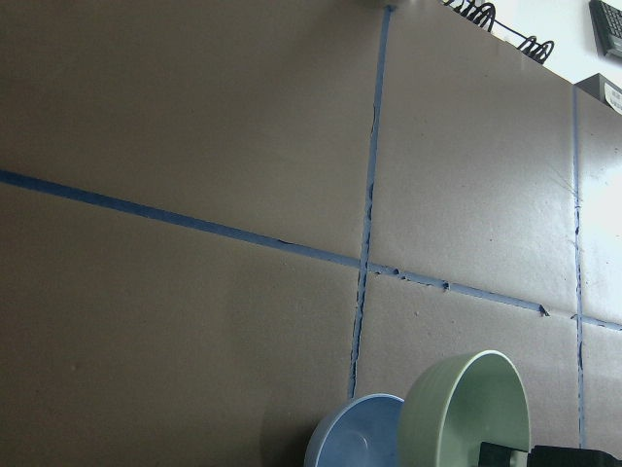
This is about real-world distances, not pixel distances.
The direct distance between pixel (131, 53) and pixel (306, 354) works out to 33.0cm.
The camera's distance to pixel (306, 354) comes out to 44.9cm.
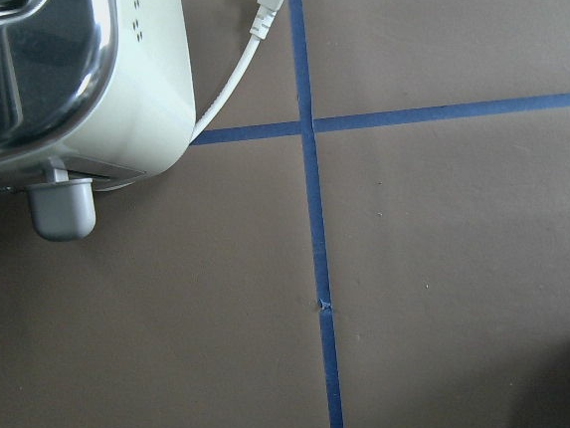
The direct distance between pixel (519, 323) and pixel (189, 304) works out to 24.8cm.
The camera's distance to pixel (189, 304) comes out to 34.5cm.
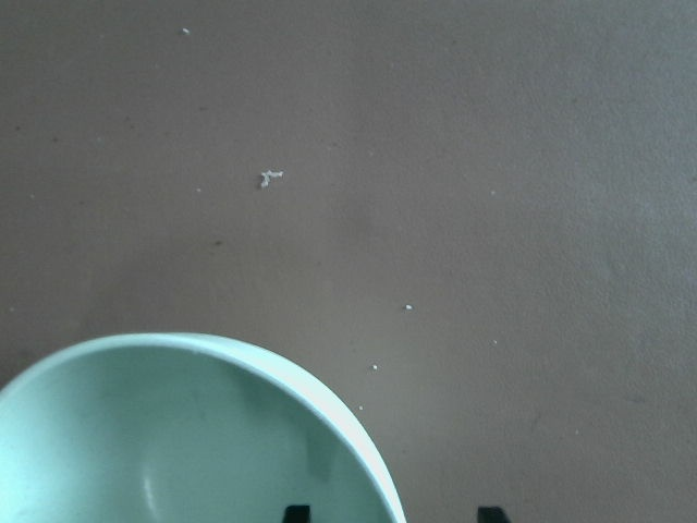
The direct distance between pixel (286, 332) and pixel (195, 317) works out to 3.5cm.
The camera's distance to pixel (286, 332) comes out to 18.0cm.
